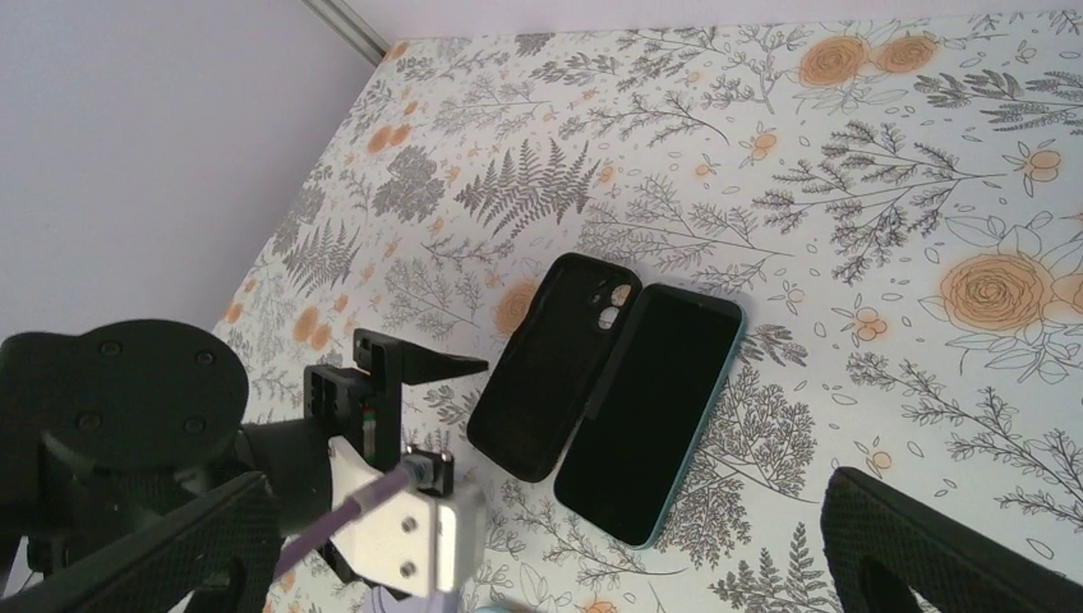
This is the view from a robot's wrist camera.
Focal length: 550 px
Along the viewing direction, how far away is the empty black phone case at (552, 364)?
37.0 cm
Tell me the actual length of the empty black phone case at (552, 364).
15.3 cm
